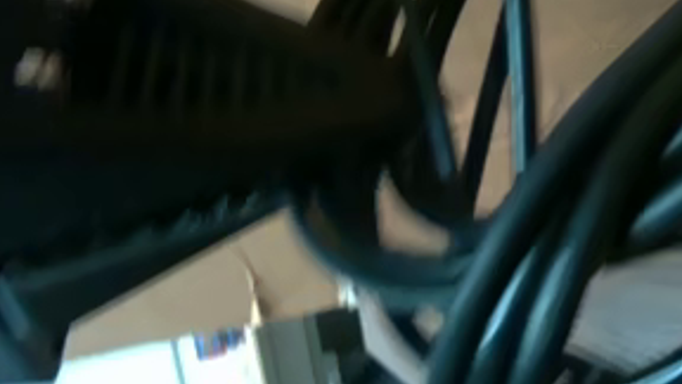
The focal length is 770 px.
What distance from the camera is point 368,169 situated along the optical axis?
145 millimetres

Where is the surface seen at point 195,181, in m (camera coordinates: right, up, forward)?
(-0.023, 0.002, 0.131)

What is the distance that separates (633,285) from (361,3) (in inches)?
9.23

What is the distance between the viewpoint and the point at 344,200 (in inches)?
5.58

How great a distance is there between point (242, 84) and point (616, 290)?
10.42 inches

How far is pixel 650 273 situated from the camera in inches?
12.52

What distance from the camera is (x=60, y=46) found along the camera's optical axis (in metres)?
0.131

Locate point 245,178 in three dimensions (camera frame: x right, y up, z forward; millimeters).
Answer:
(-15, 2, 135)

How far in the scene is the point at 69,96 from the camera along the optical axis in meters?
0.126

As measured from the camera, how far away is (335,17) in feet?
0.501

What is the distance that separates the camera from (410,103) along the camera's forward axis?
0.142 meters

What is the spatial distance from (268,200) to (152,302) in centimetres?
77.4

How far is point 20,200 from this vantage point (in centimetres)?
12.2

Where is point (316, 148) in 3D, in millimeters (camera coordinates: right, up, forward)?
(-4, 7, 135)

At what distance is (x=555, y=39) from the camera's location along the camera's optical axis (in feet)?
1.187
